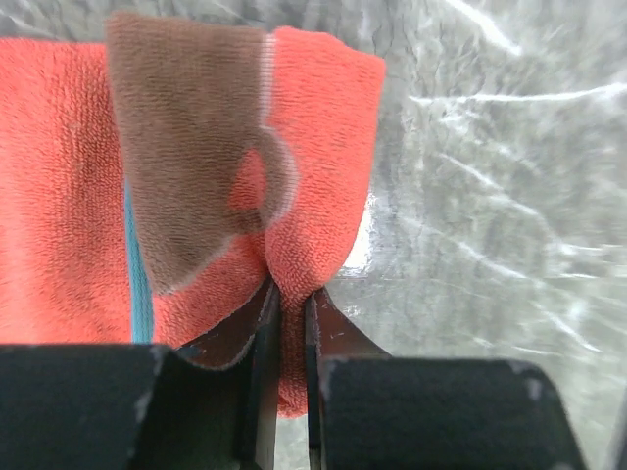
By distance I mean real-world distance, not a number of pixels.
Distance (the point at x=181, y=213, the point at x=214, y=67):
47 millimetres.
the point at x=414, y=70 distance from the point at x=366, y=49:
21 millimetres.
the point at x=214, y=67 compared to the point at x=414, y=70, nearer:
The point at x=214, y=67.
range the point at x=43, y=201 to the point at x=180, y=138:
54 millimetres.
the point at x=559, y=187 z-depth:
170 millimetres.
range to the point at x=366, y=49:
143 millimetres.
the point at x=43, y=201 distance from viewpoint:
129 millimetres.
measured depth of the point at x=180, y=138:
120 millimetres.
